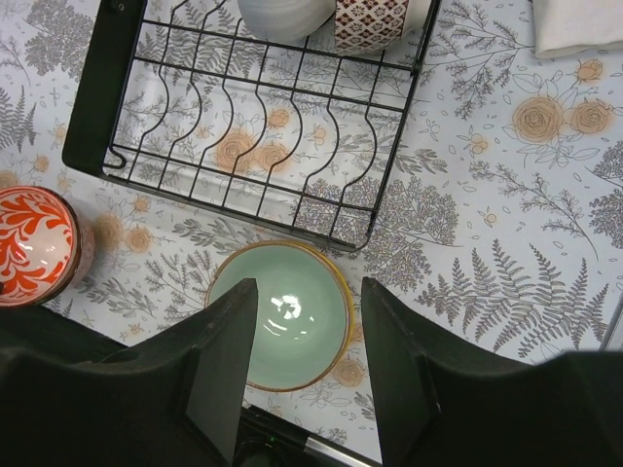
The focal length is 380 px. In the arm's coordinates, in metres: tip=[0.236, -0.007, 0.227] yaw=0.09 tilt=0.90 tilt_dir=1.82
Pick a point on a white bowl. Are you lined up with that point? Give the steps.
White bowl: at (275, 19)
Where the gripper would land if it went straight down: (357, 261)
Error right in the image ≈ -0.052 m
Error up in the image ≈ 0.185 m
Image right, in the arm's axes = (cos(yaw), sin(yaw)) = (cos(0.09), sin(0.09)) = (0.996, 0.090)
Image up, in the arm's axes = (-sin(yaw), cos(yaw)) = (-0.090, 0.996)
Move = error right × image right + error up × image up = -0.052 × (0.996, 0.090) + 0.185 × (-0.090, 0.996) = (-0.068, 0.180) m
Target = tip + move = (0.236, -0.007) + (-0.068, 0.180) = (0.168, 0.173) m
Distance to move = √((-0.068)² + 0.180²) = 0.192 m
Lined up (within 0.02 m)? 0.192 ≥ 0.02, so no
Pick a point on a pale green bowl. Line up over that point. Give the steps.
Pale green bowl: at (306, 318)
Where the gripper would land if it went straight down: (357, 261)
Error right in the image ≈ -0.041 m
Error up in the image ≈ -0.047 m
Image right, in the arm's axes = (cos(yaw), sin(yaw)) = (cos(0.09), sin(0.09)) = (0.996, 0.090)
Image up, in the arm's axes = (-sin(yaw), cos(yaw)) = (-0.090, 0.996)
Move = error right × image right + error up × image up = -0.041 × (0.996, 0.090) + (-0.047) × (-0.090, 0.996) = (-0.037, -0.051) m
Target = tip + move = (0.236, -0.007) + (-0.037, -0.051) = (0.199, -0.058) m
Distance to move = √((-0.037)² + (-0.051)²) = 0.063 m
Lined up already (within 0.02 m)? 0.063 ≥ 0.02, so no
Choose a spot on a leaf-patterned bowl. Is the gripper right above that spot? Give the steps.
Leaf-patterned bowl: at (46, 237)
Where the gripper would land if it went straight down: (357, 261)
Error right in the image ≈ -0.325 m
Error up in the image ≈ 0.024 m
Image right, in the arm's axes = (cos(yaw), sin(yaw)) = (cos(0.09), sin(0.09)) = (0.996, 0.090)
Image up, in the arm's axes = (-sin(yaw), cos(yaw)) = (-0.090, 0.996)
Move = error right × image right + error up × image up = -0.325 × (0.996, 0.090) + 0.024 × (-0.090, 0.996) = (-0.326, -0.005) m
Target = tip + move = (0.236, -0.007) + (-0.326, -0.005) = (-0.090, -0.012) m
Distance to move = √((-0.326)² + (-0.005)²) = 0.326 m
Lined up (within 0.02 m)? 0.326 ≥ 0.02, so no
